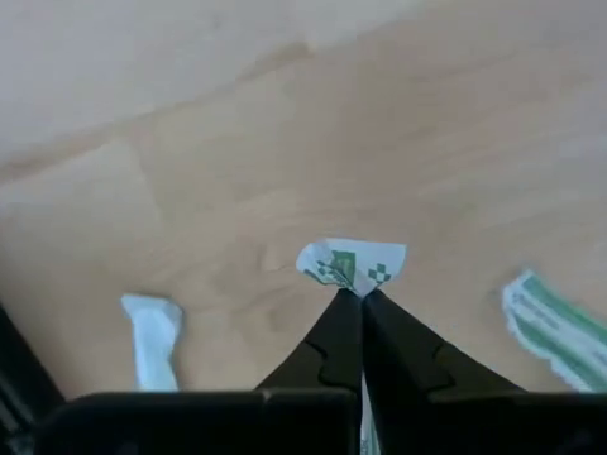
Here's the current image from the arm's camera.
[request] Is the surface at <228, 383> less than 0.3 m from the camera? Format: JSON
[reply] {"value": true}
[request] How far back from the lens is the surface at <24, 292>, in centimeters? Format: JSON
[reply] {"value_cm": 22.3}
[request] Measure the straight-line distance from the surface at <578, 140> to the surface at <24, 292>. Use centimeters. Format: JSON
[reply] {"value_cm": 27.4}
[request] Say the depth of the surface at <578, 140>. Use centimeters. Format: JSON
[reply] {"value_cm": 15.4}
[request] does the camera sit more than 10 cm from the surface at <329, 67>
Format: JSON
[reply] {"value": true}
